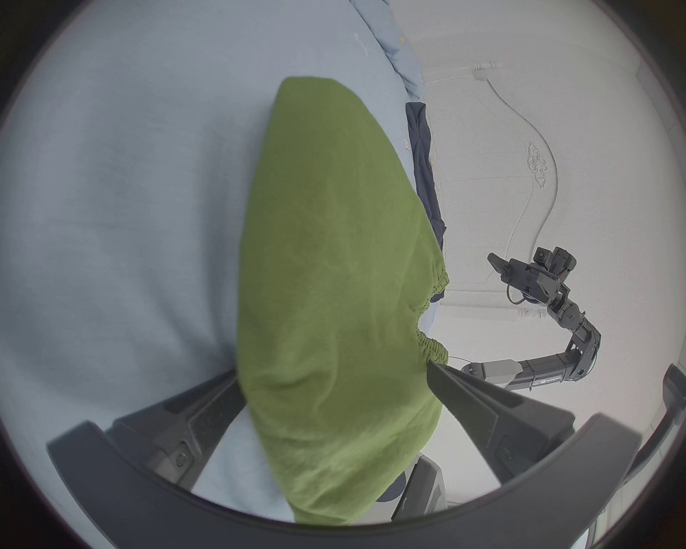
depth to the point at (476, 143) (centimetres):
66.4
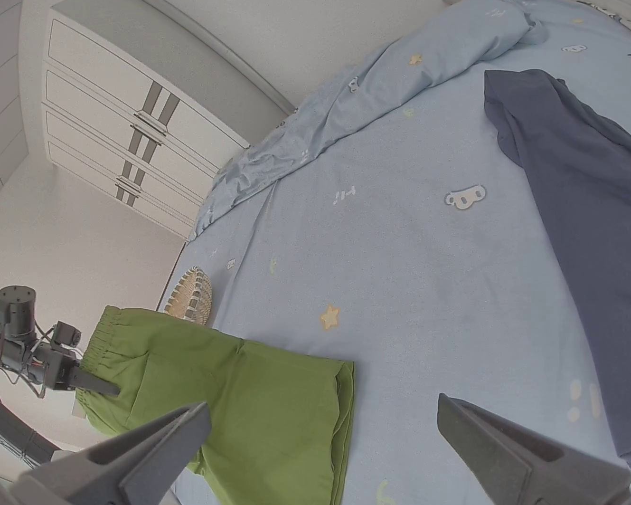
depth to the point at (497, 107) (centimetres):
27.9
